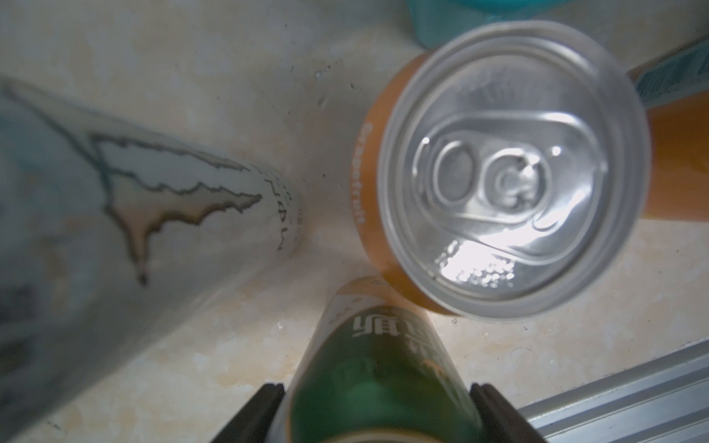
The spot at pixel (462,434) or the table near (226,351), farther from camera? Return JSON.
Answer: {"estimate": "table near (226,351)"}
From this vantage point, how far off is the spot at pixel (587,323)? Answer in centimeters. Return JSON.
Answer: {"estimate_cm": 16.7}
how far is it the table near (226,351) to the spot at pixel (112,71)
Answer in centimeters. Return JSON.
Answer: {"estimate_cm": 16.7}
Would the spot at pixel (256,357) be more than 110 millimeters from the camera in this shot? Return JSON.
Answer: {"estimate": true}
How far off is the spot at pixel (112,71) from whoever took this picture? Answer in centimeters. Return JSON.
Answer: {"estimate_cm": 16.4}
